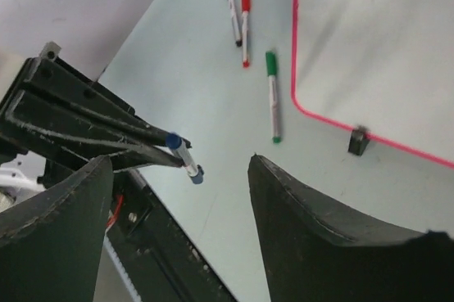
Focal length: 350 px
the whiteboard at pixel (410, 19) left or right of hand ... Right.
fingers to the whiteboard at pixel (410, 19) forward along the gripper's pointing direction ... 7.2 inches.
hand lateral shift for the blue marker at pixel (173, 140) ... Left: 0.2 inches.
fingertip plane to the blue marker at pixel (173, 140) ... 2.4 inches.
